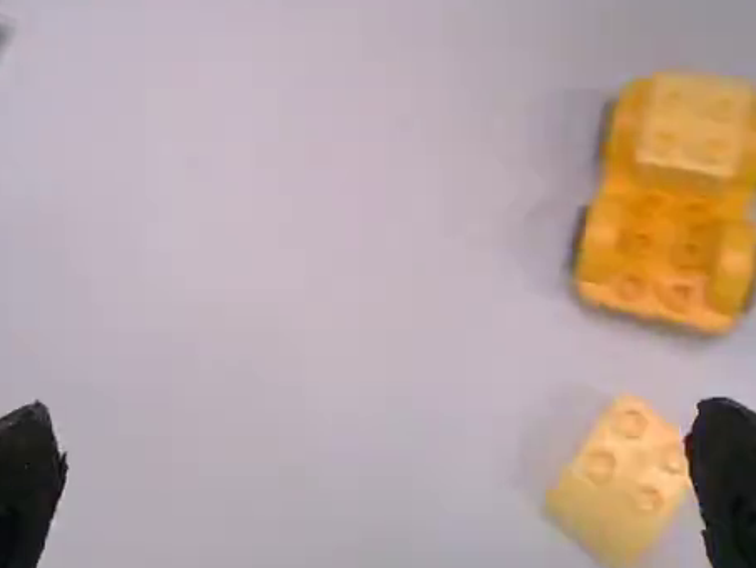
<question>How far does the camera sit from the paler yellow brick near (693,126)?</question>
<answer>229 millimeters, roughly.</answer>
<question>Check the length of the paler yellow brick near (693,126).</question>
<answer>It's about 93 millimeters long.</answer>
